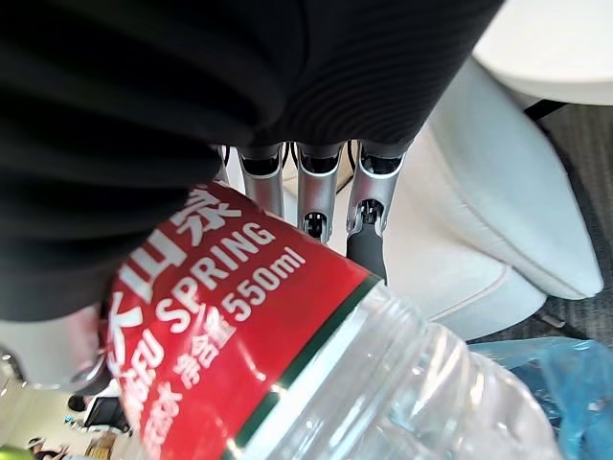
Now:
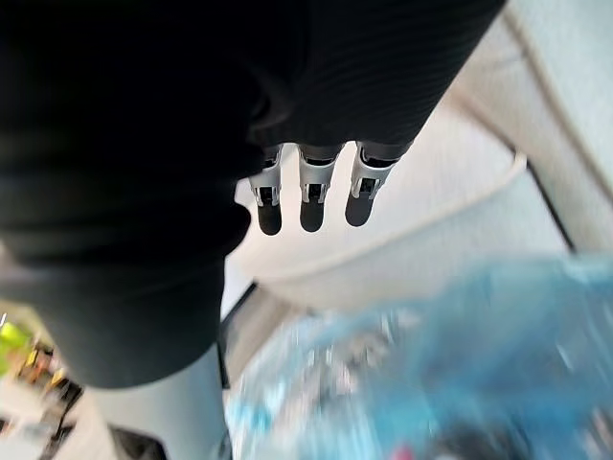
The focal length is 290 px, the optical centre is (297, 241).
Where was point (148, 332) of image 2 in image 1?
on the gripper
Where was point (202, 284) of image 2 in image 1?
on the gripper
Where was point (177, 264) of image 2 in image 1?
on the gripper
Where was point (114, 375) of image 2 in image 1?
on the gripper
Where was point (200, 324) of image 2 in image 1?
on the gripper
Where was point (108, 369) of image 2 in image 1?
on the gripper
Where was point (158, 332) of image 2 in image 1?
on the gripper
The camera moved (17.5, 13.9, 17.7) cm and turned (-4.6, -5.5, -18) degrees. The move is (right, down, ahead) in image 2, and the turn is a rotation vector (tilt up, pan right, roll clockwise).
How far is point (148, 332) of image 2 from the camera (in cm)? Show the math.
Match in image 1: it moves with the camera, so can't triangulate
Estimated depth ≈ 6.3 cm
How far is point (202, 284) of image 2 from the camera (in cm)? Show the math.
Match in image 1: it moves with the camera, so can't triangulate
Estimated depth ≈ 6.7 cm
